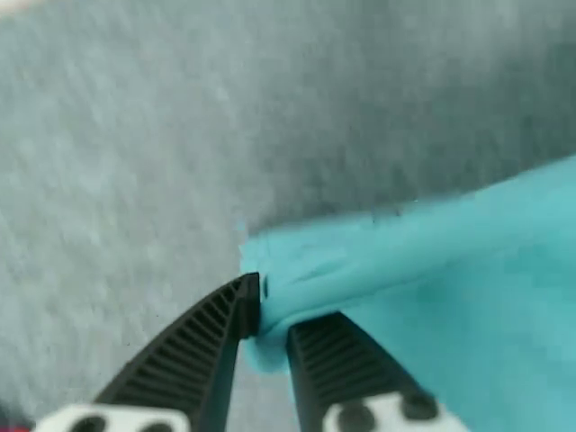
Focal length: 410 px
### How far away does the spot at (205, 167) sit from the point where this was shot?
206 mm

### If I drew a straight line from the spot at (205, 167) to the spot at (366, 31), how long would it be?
104 mm

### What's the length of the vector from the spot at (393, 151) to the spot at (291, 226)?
61 mm

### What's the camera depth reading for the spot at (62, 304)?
212 mm

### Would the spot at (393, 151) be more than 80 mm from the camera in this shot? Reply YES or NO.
YES

